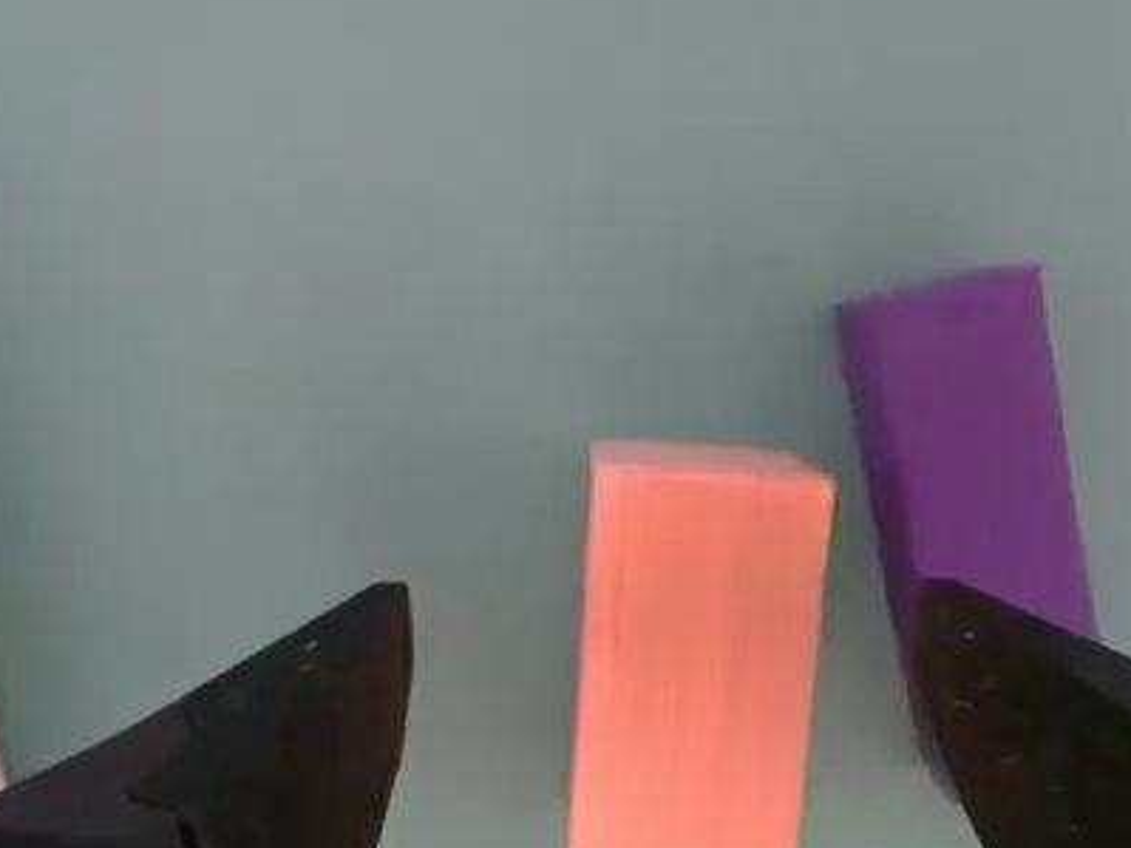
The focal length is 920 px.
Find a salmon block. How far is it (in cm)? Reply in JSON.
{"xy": [698, 684], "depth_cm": 10.6}
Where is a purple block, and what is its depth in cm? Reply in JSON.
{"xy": [976, 494], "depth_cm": 11.8}
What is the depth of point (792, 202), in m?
0.13
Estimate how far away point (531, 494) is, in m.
0.13
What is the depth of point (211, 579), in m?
0.13
